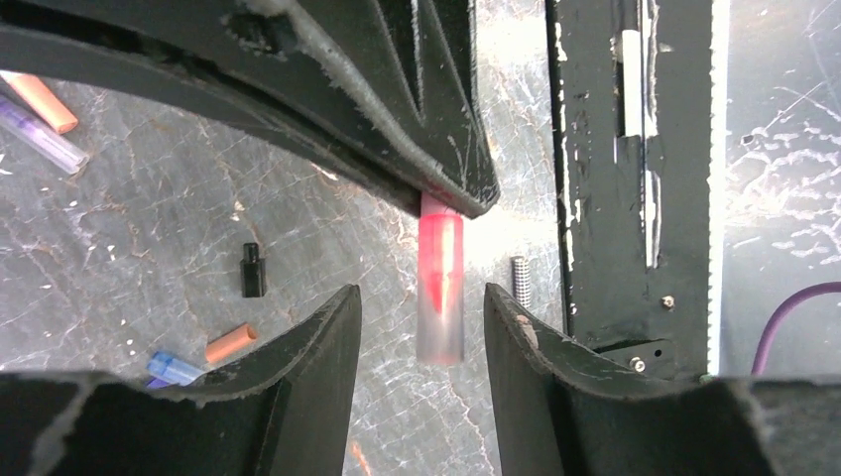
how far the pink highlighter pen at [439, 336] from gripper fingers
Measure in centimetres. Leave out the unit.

3.7

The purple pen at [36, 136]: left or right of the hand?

left

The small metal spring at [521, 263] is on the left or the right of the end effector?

right

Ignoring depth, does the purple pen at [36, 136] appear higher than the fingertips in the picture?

yes

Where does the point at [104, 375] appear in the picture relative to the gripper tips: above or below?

below

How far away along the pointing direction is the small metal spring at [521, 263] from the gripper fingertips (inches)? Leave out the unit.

3.9

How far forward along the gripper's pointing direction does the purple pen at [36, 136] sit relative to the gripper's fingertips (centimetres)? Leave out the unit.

11.1

